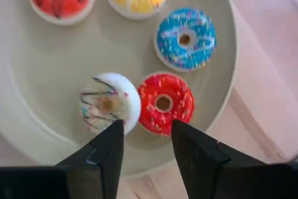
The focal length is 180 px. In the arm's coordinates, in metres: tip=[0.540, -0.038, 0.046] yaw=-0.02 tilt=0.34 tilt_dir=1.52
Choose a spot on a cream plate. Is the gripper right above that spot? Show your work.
Cream plate: at (19, 119)
Spot straight below the gripper: (148, 123)
Gap right in the picture ≈ -0.103 m
Gap up in the picture ≈ 0.001 m
Picture right, in the arm's axes = (cos(yaw), sin(yaw)) = (cos(-0.02), sin(-0.02)) = (1.000, -0.020)
Picture up, in the arm's axes = (-sin(yaw), cos(yaw)) = (0.020, 1.000)
Move = gap right · picture right + gap up · picture up = -0.103 · (1.000, -0.020) + 0.001 · (0.020, 1.000) = (-0.103, 0.003) m
New position = tip + move = (0.540, -0.038) + (-0.103, 0.003) = (0.437, -0.035) m
Distance to move = √((-0.103)² + 0.003²) = 0.103 m
Lined up (within 0.02 m)? 0.103 ≥ 0.02, so no
